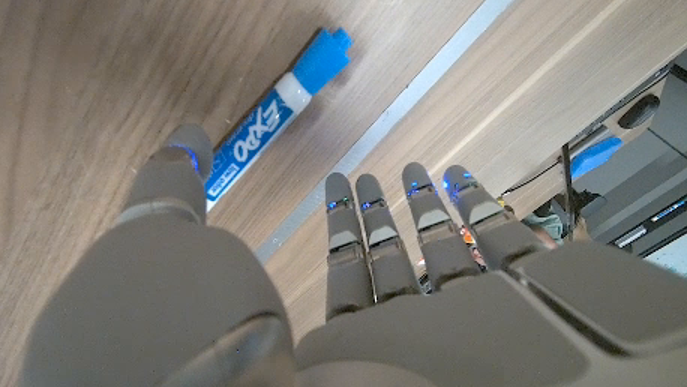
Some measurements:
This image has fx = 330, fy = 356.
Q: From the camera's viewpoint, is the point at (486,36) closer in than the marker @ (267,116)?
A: Nope
